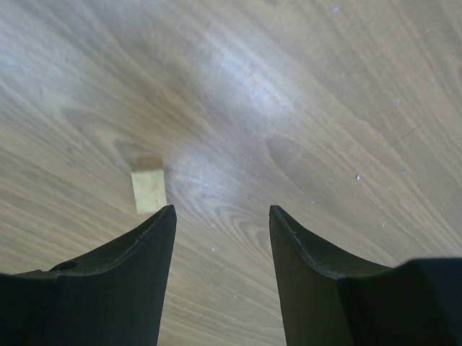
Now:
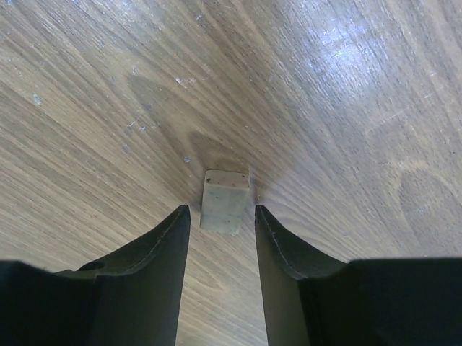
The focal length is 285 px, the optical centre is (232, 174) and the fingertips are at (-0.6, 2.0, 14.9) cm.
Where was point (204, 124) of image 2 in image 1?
[122, 133]
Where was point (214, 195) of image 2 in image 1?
[140, 182]
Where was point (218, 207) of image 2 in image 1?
[145, 191]
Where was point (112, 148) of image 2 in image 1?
[59, 165]
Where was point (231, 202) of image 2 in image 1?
[153, 184]
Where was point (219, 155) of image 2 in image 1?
[138, 154]
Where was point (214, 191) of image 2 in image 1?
[140, 178]
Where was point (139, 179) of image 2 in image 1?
[83, 186]
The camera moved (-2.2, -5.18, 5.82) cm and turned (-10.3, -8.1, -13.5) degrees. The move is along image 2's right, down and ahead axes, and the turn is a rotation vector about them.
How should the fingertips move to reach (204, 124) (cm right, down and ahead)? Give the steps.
Match in image 1: (122, 133)
Lens distortion: small
Corrected for the turn = (122, 133) rotated by (10.3, 8.1, 13.5) degrees = (180, 61)
Parallax in y = 61 - 124 = -63 px
Pixels from centre = 61 - 174 = -113 px
Depth = (focal length × move down - pixels from centre × move ahead) / parallax = (285 × (-5.18) - (-113) × 5.82) / (-63) = (-1476.3 - (-657.66)) / (-63) = -818.64 / (-63) = 13.0 cm
Right of the camera = (x - centre x) × depth / focal length = (204 - 232) × 13.0 / 285 = -1.3 cm
Down from the camera = (y - centre y) × depth / focal length = (124 - 174) × 13.0 / 285 = -2.3 cm
Offset = (right, down, depth) - fingertips = (-1.3, -2.3, 13.0) - (-0.6, 2.0, 14.9) = (-0.7, -4.3, -1.9) cm
Would the fingertips close on that exact spot? no
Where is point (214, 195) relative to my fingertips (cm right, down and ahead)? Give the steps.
Match in image 1: (140, 182)
Lens distortion: small
Corrected for the turn = (140, 182) rotated by (10.3, 8.1, 13.5) degrees = (188, 115)
Parallax in y = 115 - 195 = -80 px
Pixels from centre = 115 - 174 = -59 px
Depth = (focal length × move down - pixels from centre × move ahead) / parallax = (285 × (-5.18) - (-59) × 5.82) / (-80) = (-1476.3 - (-343.38)) / (-80) = -1132.92 / (-80) = 14.2 cm
Right of the camera = (x - centre x) × depth / focal length = (214 - 232) × 14.2 / 285 = -0.9 cm
Down from the camera = (y - centre y) × depth / focal length = (195 - 174) × 14.2 / 285 = 1.0 cm
Offset = (right, down, depth) - fingertips = (-0.9, 1.0, 14.2) - (-0.6, 2.0, 14.9) = (-0.3, -1.0, -0.7) cm
Would the fingertips close on that exact spot? maybe
